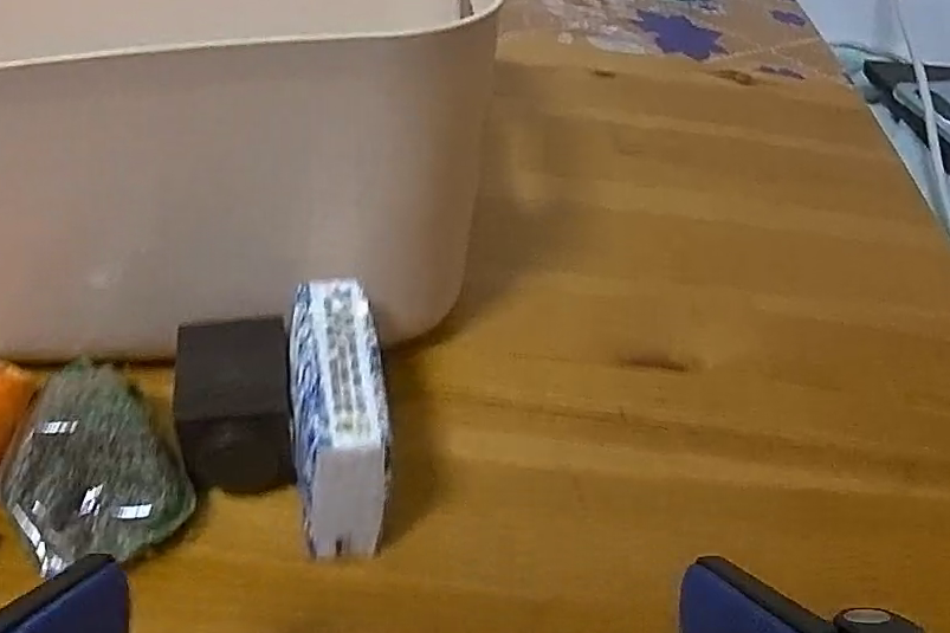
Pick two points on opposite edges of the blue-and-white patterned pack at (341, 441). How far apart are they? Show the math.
Actual span ≈ 7.5 cm
Edges: (333, 279), (347, 552)
Span in pixels = √((347 - 333)² + (552 - 279)²) = 273 px
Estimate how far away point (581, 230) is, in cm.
35.1
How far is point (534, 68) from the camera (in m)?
0.467
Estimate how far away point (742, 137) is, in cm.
41.9
